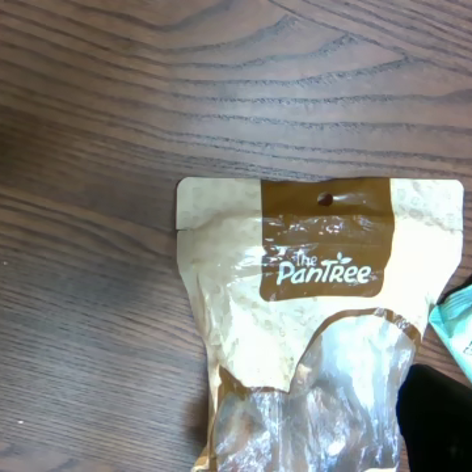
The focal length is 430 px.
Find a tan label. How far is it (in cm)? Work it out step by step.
Location: (327, 218)
Edges: (325, 182), (328, 295)
Size in the image = √((328 - 325)² + (295 - 182)²) = 113 px
Real size ≈ 5.9 cm
Distance = focal length × real size / size in the image = 430 × 5.9 / 113 = 22.5 cm
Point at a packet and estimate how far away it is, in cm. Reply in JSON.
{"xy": [319, 261], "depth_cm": 21.7}
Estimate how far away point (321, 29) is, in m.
0.21
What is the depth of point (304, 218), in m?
0.21
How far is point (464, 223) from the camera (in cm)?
23.4
